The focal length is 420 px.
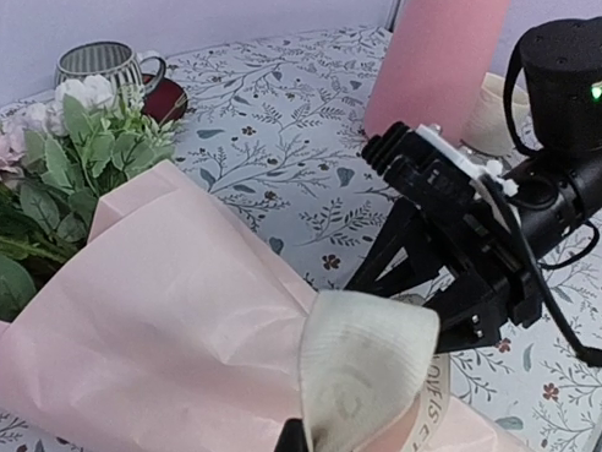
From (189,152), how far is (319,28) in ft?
1.52

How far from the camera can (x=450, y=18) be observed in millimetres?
349

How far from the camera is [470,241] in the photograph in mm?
207

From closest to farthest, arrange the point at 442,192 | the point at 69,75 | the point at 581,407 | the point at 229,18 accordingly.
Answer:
the point at 442,192, the point at 581,407, the point at 69,75, the point at 229,18

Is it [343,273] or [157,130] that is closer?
[157,130]

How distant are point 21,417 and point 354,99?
530 mm

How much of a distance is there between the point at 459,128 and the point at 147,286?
1.261ft

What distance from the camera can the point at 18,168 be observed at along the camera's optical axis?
0.838ft

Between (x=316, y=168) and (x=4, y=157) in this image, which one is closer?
(x=4, y=157)

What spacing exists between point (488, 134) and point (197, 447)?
1.639ft

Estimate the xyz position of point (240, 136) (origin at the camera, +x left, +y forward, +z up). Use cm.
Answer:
(6.9, 46.3, 10.1)

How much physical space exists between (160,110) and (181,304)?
323mm

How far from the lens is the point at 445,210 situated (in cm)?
17.5

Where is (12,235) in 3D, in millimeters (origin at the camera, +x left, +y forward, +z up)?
(194, 235, -7)

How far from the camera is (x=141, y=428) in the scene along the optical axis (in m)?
0.18

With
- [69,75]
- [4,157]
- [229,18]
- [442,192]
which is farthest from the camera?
[229,18]

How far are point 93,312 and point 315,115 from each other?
40.2cm

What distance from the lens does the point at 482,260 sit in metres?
0.20

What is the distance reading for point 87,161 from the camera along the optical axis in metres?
0.26

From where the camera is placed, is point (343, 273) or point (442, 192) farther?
point (343, 273)

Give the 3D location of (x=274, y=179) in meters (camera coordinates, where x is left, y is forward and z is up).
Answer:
(0.027, 0.420, 0.047)

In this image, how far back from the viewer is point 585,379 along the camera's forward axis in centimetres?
30.5

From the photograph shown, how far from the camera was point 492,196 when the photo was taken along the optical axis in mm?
174
